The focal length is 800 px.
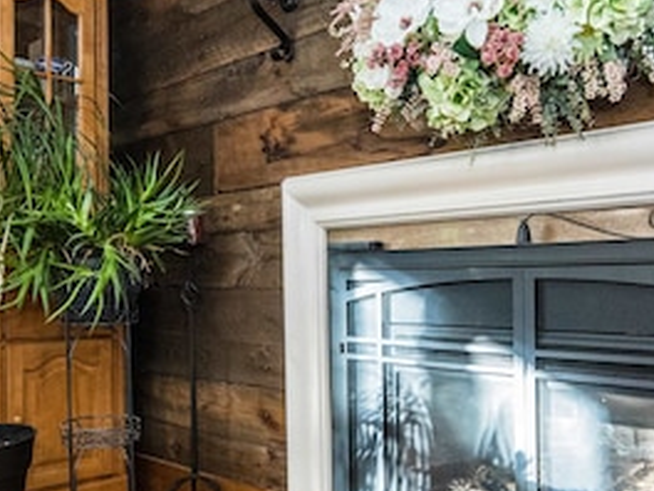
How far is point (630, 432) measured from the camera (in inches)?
60.7

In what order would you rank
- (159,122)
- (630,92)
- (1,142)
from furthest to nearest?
1. (159,122)
2. (1,142)
3. (630,92)

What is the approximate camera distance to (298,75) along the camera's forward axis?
225 cm

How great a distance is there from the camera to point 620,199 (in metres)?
1.53

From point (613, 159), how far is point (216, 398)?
1540 millimetres

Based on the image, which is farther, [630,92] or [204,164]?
[204,164]

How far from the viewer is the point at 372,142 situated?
204cm

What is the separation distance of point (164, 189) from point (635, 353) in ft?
5.13

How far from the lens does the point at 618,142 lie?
4.96 ft

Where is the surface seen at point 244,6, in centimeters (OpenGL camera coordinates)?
(-25, 73, -247)

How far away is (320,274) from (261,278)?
0.97 feet

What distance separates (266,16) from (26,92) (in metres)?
0.75

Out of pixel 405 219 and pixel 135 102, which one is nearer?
pixel 405 219

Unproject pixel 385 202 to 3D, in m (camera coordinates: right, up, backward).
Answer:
(0.15, 0.11, -1.98)

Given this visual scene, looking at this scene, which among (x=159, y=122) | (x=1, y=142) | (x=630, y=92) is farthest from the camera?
(x=159, y=122)

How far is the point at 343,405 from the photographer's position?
6.89ft

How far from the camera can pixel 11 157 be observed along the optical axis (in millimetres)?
2327

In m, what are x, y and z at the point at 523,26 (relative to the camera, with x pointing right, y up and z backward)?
(0.38, 0.42, -1.51)

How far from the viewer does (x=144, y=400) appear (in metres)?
2.92

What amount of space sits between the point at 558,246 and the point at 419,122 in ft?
1.51

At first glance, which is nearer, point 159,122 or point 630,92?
point 630,92

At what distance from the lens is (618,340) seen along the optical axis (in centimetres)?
153

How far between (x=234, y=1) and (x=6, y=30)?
721 millimetres
